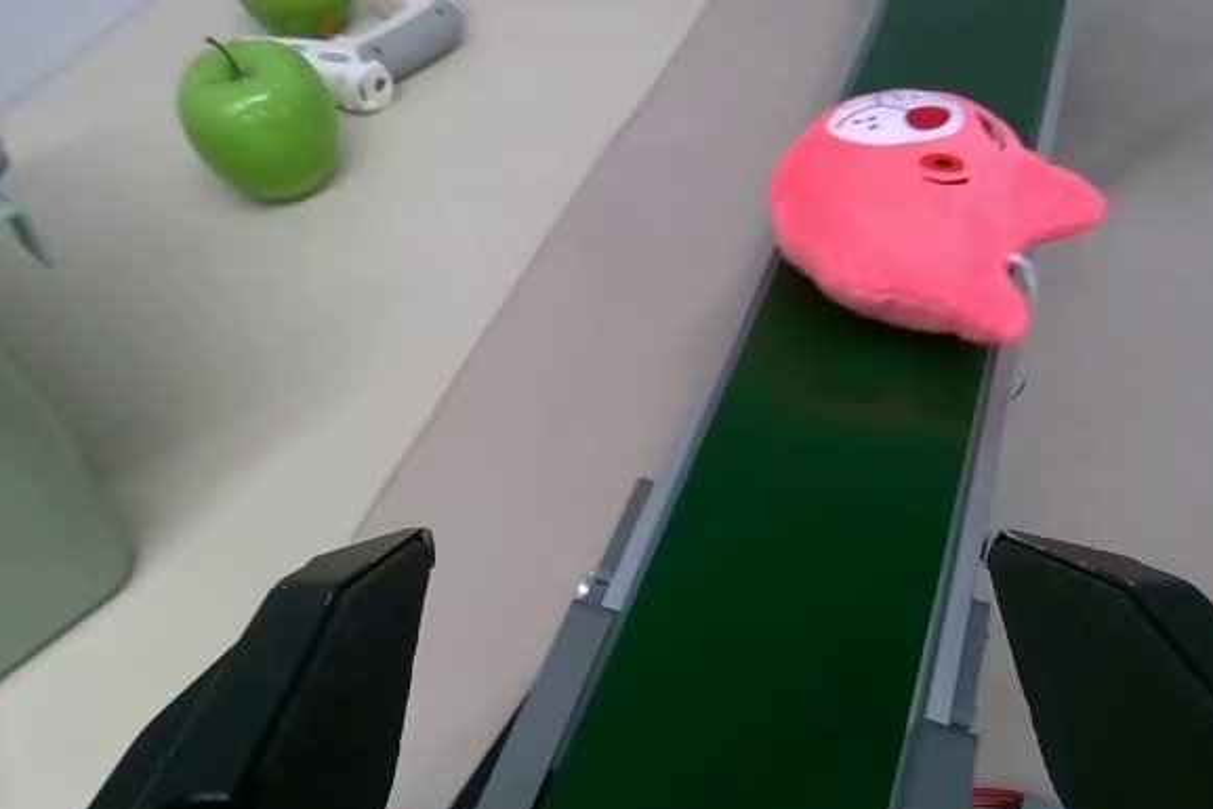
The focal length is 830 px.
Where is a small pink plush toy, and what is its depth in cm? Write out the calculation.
Pixel: (911, 194)
Edge pixels: (803, 133), (1008, 270)
Apparent size = √((1008 − 803)² + (270 − 133)²) = 247 px
Actual size ≈ 7.8 cm
Distance = focal length × actual size / apparent size = 830 × 7.8 / 247 = 26.2 cm
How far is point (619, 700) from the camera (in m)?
0.205
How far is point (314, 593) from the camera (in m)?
0.076
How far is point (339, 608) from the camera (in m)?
0.075
